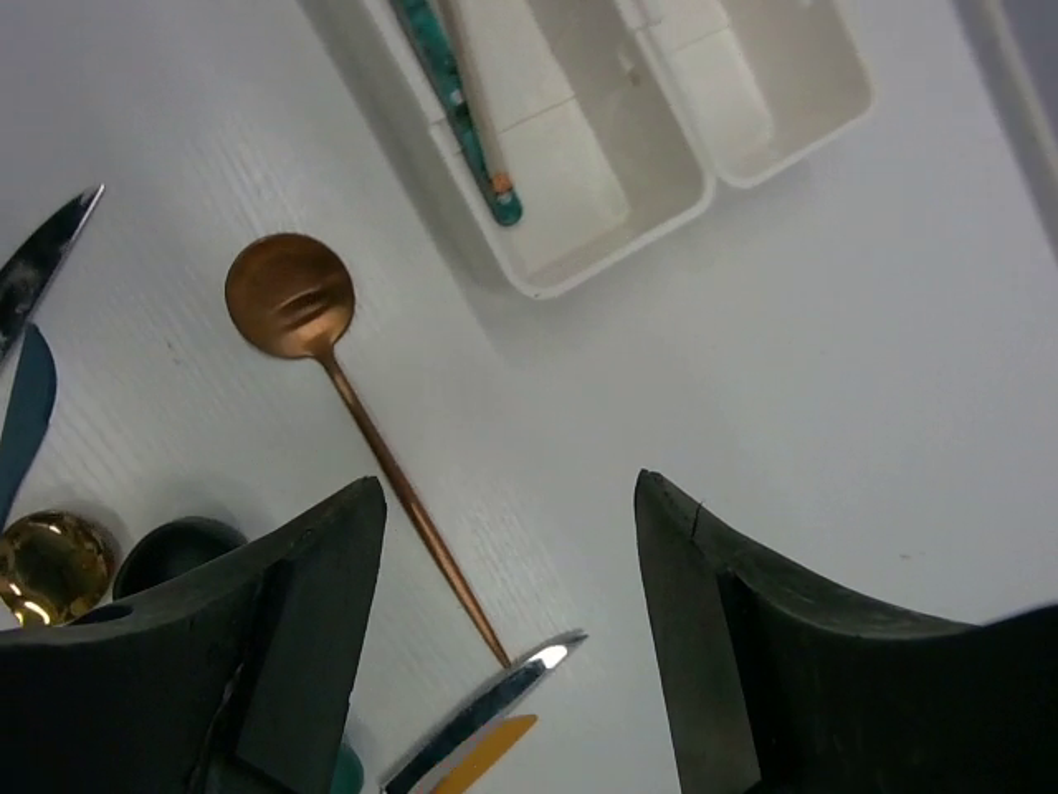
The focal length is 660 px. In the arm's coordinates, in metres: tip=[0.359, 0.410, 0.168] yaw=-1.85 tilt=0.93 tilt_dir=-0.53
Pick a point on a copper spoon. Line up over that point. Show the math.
Copper spoon: at (288, 288)
Going straight down, the gripper lands at: (420, 453)
Offset right in the image ≈ -0.053 m
Offset up in the image ≈ 0.066 m
Image right, in the arm's axes = (cos(yaw), sin(yaw)) = (cos(-1.85), sin(-1.85)) = (-0.276, -0.961)
Image up, in the arm's axes = (-sin(yaw), cos(yaw)) = (0.961, -0.276)
Move = offset right * image right + offset up * image up = -0.053 * (-0.276, -0.961) + 0.066 * (0.961, -0.276) = (0.078, 0.033) m
Goal = tip + move = (0.359, 0.410) + (0.078, 0.033) = (0.437, 0.443) m
Distance to move = sqrt(0.078^2 + 0.033^2) = 0.085 m
Lined up already (within 0.02 m)? 0.085 >= 0.02, so no
